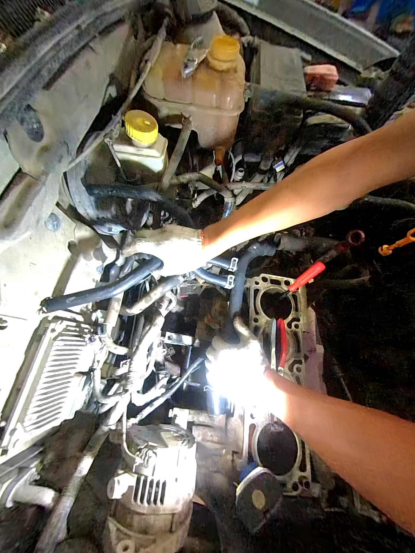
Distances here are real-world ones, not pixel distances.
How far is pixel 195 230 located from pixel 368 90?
2.079 ft

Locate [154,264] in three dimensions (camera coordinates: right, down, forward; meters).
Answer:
(-0.104, -0.024, 0.373)

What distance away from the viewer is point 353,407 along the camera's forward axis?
211 mm

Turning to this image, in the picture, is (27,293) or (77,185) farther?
(77,185)

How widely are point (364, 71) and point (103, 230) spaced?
2.796 ft

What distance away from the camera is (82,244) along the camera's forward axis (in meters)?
0.377

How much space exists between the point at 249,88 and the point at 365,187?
0.270 meters

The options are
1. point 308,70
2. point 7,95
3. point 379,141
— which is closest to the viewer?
point 7,95

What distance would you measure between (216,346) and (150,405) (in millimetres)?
216

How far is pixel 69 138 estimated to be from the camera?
256 mm

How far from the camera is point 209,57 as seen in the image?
0.324 meters

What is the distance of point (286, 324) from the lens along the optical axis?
445 millimetres

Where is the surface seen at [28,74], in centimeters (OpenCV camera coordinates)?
(-17.8, -20.1, 19.0)

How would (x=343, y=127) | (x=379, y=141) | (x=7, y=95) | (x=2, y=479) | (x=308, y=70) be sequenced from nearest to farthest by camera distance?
(x=7, y=95) → (x=379, y=141) → (x=2, y=479) → (x=343, y=127) → (x=308, y=70)

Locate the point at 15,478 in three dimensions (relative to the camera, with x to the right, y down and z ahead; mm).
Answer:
(-293, 309, 288)

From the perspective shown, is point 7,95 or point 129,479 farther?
point 129,479

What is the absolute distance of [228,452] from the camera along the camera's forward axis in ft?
1.271

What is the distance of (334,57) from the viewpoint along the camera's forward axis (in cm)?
52.4

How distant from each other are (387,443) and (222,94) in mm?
530

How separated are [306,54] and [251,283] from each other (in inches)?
24.65

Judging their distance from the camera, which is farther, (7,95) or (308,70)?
(308,70)

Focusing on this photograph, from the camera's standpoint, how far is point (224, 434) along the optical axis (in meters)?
0.413

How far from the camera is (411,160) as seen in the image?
0.230m
